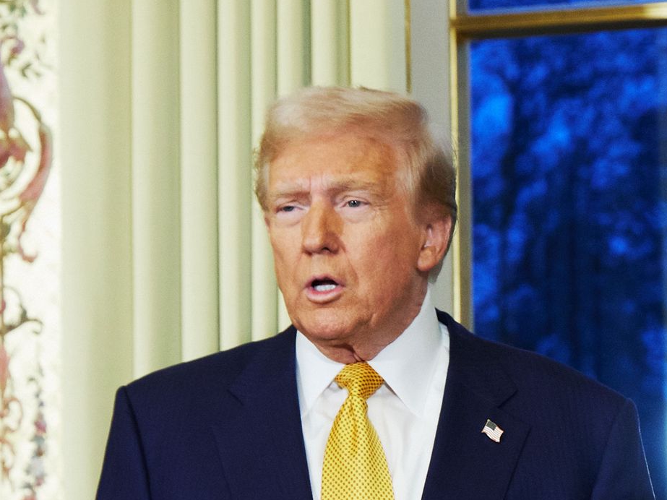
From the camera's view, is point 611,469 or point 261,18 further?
point 261,18

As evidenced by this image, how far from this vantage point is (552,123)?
16.9ft

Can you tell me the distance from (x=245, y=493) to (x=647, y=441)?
216 cm

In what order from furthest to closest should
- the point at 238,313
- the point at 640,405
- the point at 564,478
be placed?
the point at 640,405
the point at 238,313
the point at 564,478

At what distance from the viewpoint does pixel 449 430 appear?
307 centimetres

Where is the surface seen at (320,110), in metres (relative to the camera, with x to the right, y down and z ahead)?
(-0.02, -0.20, 3.14)

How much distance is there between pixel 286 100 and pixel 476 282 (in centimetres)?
203

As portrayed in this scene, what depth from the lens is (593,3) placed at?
5018 millimetres

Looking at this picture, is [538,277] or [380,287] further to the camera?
[538,277]

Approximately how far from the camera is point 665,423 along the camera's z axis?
4.95m

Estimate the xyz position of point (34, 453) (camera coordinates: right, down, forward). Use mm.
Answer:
(-612, 416, 4410)

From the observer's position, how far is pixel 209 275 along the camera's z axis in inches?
165

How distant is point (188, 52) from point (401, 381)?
130cm

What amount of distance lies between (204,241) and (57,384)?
0.48 m

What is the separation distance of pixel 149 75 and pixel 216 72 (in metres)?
0.14

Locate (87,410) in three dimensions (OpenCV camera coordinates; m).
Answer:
(-0.48, 0.31, 4.16)

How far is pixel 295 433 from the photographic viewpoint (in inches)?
121

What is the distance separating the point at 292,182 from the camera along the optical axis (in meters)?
3.06

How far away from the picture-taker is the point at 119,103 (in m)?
4.29

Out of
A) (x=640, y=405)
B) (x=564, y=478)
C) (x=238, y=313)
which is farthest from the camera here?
(x=640, y=405)

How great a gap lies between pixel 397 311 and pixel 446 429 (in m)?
0.20

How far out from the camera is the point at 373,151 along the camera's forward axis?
10.2ft
